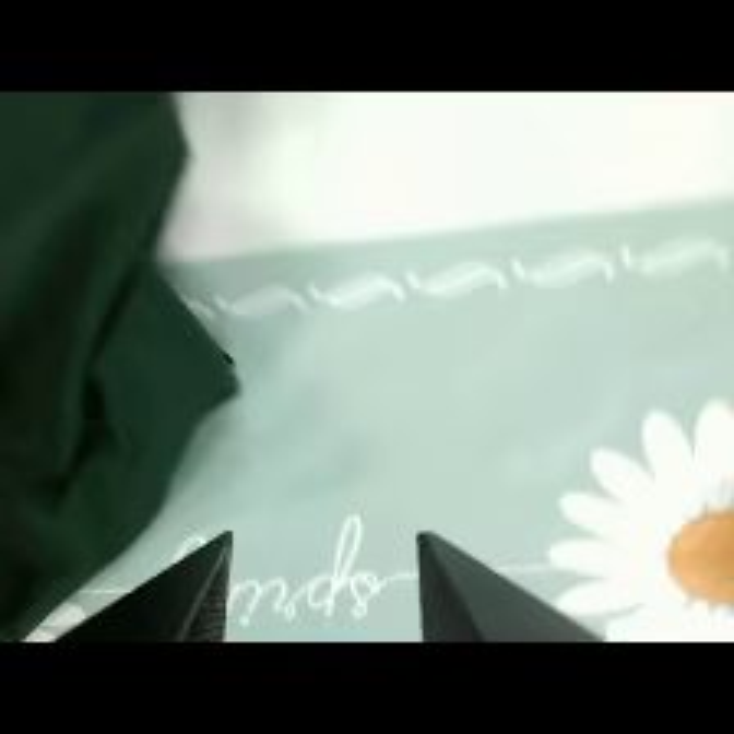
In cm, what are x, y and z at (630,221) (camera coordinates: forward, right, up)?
(26.7, 11.1, 6.6)

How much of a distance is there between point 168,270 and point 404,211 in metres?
0.10

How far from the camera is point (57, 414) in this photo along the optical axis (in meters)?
0.32

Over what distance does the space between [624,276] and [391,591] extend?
0.16m

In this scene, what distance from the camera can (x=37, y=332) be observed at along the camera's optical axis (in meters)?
0.31

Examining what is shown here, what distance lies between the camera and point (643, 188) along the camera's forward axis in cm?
26.4

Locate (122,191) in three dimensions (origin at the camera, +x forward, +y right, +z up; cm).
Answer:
(28.8, -7.5, 8.3)

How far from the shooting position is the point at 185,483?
319 mm

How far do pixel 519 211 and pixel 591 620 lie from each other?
16.7 centimetres

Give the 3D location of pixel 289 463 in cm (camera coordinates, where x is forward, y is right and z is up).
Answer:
(30.9, -1.2, -2.3)

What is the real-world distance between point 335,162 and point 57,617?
24.0 centimetres

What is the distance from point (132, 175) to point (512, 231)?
144 mm

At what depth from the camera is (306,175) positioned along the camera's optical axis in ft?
0.92

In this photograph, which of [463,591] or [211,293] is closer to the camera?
[463,591]

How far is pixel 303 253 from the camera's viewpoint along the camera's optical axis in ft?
0.94

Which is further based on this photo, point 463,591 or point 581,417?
point 581,417

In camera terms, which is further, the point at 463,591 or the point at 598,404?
the point at 598,404

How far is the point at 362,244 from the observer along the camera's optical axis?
0.28m

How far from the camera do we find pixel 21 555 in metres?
0.34

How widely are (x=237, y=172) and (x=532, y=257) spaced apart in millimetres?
114

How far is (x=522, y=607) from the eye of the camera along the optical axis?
5.75 inches
